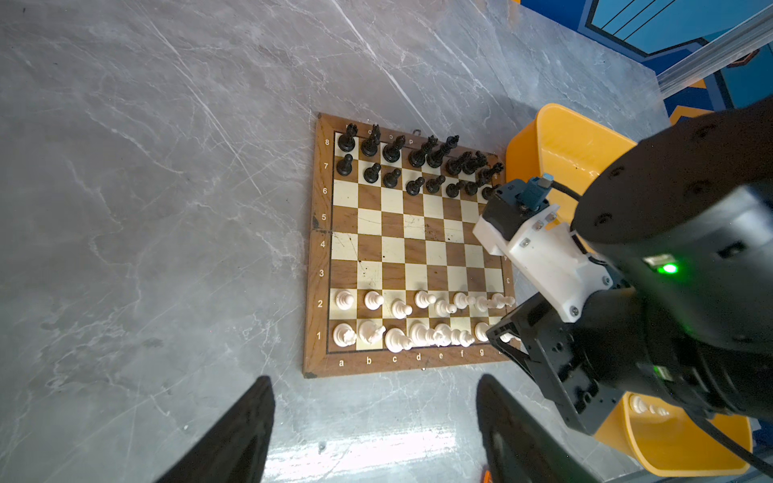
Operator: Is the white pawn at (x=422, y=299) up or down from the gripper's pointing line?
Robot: down
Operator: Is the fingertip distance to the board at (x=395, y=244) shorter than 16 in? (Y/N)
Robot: Y
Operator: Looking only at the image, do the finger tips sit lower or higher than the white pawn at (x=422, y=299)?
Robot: lower
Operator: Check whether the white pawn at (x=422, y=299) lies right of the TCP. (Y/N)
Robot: Y
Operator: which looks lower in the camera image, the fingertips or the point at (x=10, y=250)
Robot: the fingertips
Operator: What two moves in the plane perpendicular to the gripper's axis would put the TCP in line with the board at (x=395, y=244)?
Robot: right by 0.9 in / down by 1.8 in
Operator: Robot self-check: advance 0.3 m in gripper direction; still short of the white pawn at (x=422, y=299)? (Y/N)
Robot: N
